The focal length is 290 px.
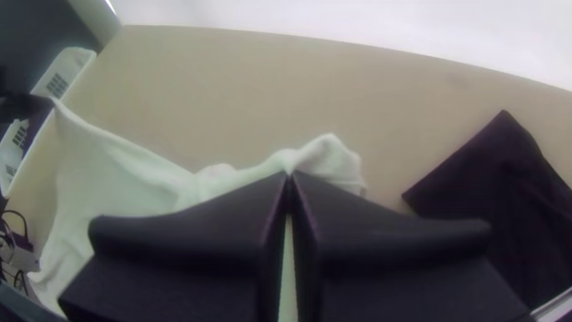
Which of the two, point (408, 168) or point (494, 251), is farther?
point (408, 168)

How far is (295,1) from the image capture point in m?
0.55

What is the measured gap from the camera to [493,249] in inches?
9.39

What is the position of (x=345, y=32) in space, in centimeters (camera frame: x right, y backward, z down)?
(13.0, -56.6, -27.4)

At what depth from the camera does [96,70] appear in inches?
25.57

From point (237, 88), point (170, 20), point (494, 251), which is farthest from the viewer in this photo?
point (170, 20)

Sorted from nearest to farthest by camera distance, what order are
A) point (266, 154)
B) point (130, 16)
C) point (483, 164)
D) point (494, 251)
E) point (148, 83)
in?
point (494, 251)
point (483, 164)
point (266, 154)
point (148, 83)
point (130, 16)

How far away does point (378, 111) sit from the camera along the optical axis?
37.8cm

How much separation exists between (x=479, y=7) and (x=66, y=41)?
1.89 m

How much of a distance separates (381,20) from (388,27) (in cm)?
1.9

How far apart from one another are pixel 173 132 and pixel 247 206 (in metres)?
0.44

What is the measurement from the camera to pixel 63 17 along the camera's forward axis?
1.13 m

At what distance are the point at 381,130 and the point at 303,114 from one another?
0.372 ft

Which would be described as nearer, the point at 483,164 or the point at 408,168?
the point at 483,164

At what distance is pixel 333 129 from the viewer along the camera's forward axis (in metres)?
0.39

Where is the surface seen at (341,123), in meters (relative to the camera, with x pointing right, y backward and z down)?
(0.076, -0.386, -0.051)

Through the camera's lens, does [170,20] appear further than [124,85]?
Yes

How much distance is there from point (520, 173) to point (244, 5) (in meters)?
0.67

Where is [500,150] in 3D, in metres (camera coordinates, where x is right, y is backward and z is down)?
(0.248, -0.266, 0.001)

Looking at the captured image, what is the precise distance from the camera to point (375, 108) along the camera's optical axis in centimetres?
38.1

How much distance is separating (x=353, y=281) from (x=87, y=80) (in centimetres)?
85.6

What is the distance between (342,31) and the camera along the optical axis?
1.854 ft

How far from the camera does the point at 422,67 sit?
1.271ft
